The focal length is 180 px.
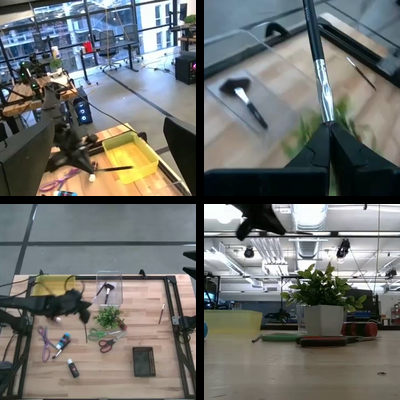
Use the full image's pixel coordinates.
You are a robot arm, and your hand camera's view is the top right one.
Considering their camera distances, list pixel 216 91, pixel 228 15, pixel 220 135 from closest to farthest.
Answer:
pixel 220 135, pixel 216 91, pixel 228 15

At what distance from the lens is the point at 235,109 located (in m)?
0.38

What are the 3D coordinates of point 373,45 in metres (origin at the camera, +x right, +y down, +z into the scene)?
(0.280, -0.204, 0.677)

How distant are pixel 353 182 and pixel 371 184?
1.5 cm

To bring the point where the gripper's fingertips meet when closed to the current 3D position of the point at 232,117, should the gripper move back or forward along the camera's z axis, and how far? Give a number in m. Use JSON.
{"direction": "forward", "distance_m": 0.262}

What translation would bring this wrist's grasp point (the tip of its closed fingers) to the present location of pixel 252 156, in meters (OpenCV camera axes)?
(-0.109, 0.088, 0.225)

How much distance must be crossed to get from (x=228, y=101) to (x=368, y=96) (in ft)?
1.21

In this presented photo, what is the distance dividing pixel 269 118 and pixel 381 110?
1.010ft

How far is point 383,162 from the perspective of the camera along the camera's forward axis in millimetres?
60

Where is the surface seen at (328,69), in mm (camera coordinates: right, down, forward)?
(83, -85, 536)

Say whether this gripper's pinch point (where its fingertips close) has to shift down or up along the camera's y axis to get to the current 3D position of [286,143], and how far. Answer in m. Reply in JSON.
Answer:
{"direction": "down", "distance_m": 0.072}

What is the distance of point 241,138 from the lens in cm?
35.0

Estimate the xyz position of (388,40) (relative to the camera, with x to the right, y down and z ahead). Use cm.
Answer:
(131.7, -87.1, 258.9)

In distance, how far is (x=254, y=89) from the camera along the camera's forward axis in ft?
1.40

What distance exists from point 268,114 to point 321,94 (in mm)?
300

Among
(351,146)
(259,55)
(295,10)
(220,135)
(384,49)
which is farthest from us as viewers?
(295,10)

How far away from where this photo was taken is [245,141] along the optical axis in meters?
0.35

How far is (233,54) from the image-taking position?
459mm

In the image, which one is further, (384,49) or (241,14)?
(241,14)

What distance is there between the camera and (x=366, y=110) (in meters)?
0.47

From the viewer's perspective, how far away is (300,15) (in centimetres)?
247.7

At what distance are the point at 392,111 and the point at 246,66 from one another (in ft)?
1.38

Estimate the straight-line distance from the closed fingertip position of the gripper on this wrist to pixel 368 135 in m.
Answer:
0.35

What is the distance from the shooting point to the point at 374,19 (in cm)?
293.4

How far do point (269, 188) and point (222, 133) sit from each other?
1.144 feet

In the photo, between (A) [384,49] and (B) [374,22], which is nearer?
(A) [384,49]

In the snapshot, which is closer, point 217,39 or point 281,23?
point 217,39
